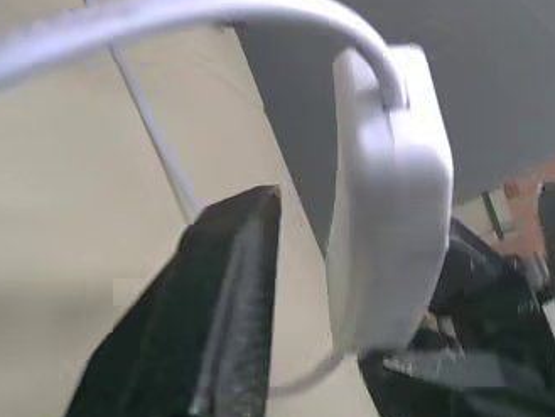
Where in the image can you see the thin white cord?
[70,43]

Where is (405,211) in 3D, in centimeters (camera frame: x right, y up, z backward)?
(1.7, 0.0, -8.8)

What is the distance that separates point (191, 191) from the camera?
0.407 m

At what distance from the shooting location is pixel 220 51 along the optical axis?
629 mm

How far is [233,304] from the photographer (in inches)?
2.89

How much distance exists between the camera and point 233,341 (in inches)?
2.83

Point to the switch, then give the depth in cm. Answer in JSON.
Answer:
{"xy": [390, 184], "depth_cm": 8.5}

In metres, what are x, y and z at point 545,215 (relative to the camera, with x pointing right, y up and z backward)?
(0.036, -0.001, -0.085)

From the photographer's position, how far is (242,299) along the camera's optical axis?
0.250ft

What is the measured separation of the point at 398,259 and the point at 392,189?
14 mm

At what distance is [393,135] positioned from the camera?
0.084m

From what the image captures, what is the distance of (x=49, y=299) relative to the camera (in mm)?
235

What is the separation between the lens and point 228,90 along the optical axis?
0.603 meters
